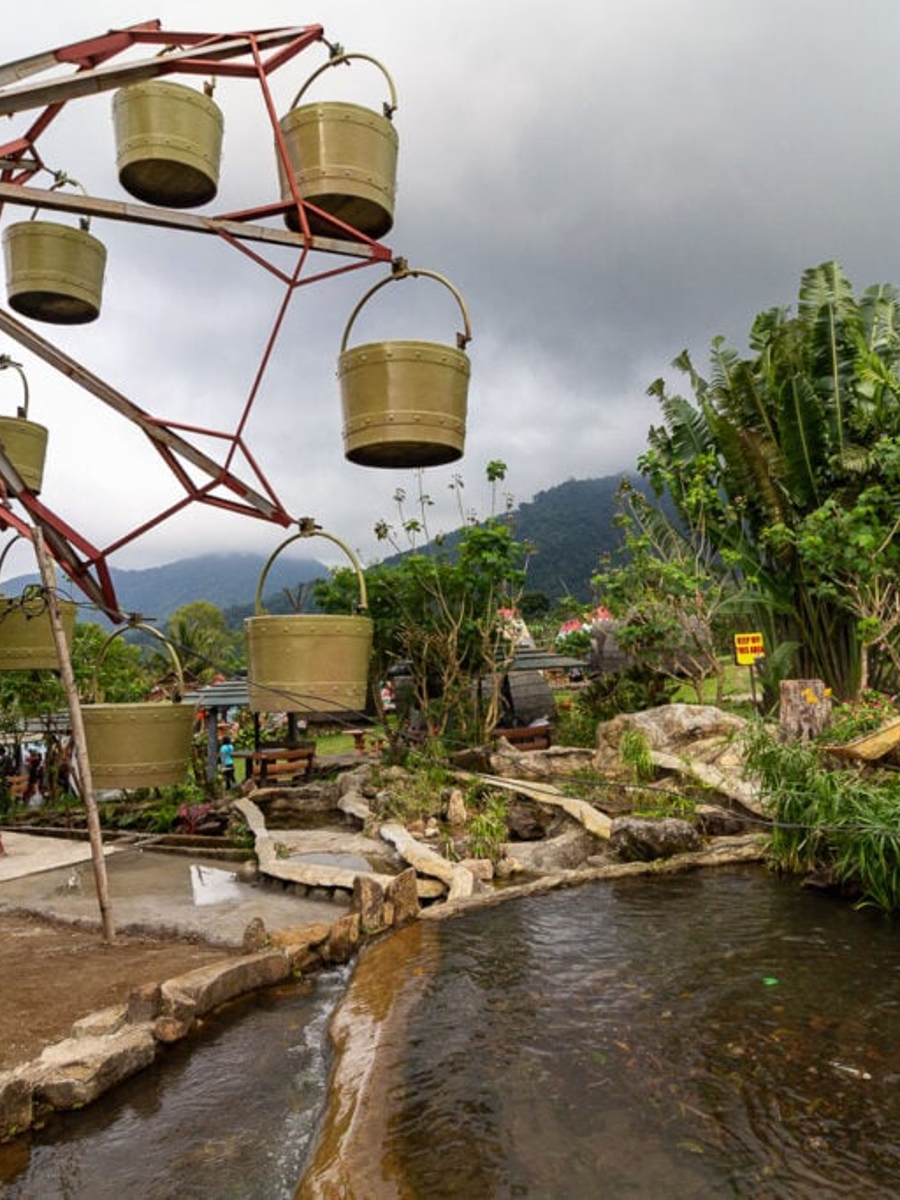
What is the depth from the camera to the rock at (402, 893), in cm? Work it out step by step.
Edges: (399, 872), (407, 923)
Physical span parallel to the image plane ≈ 35.2 cm
Apparent span = √((407 - 399)² + (923 - 872)²) = 52 px
Focal length ≈ 870 px
Depth = focal length · physical span / apparent span = 870 · 35.2 / 52 = 588.9 cm
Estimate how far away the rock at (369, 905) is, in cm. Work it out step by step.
Edges: (364, 873), (375, 934)
Physical span parallel to the image plane ≈ 40.4 cm
Apparent span = √((375 - 364)² + (934 - 873)²) = 62 px
Depth = focal length · physical span / apparent span = 870 · 40.4 / 62 = 566.9 cm
